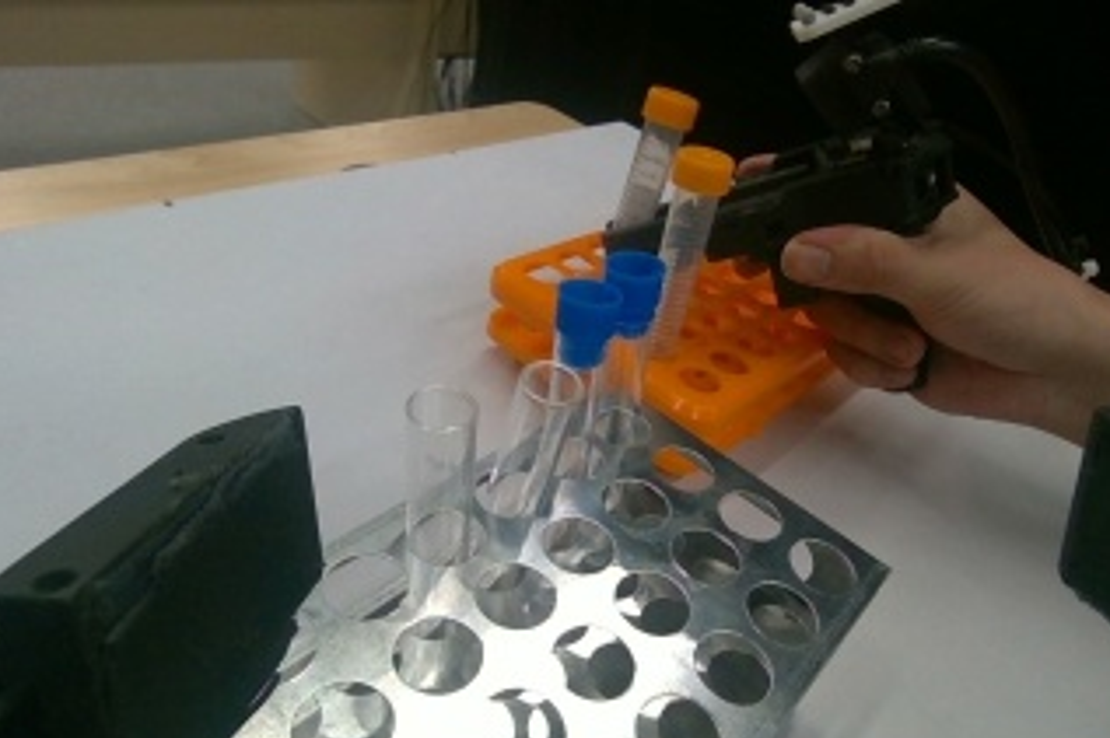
The span of the cap located at column 590, row 299 from edge to edge is 1.4 centimetres.
Comparing the cap located at column 590, row 299 and the orange rack, the smaller distance from the camera belongs to the cap.
At full length, the cap located at column 590, row 299 measures close to 2.1 centimetres.
Along the camera's viewing axis, the orange-capped tube located at column 705, row 166 is 26.0 centimetres out.
